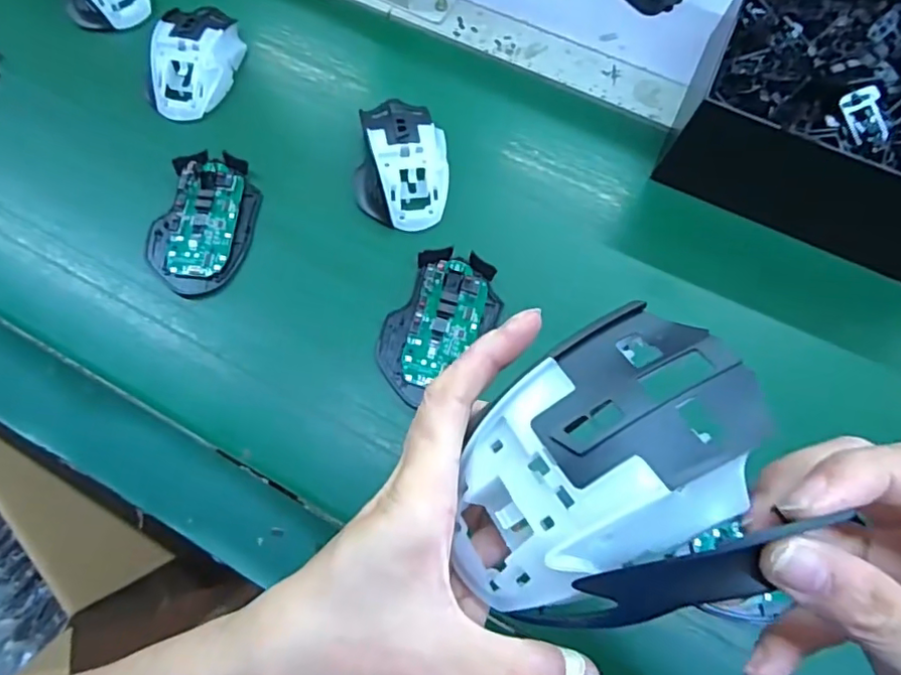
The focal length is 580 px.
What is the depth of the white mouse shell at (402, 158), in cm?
45.1
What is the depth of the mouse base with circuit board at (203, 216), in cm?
43.6
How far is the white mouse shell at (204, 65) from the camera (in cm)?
48.5
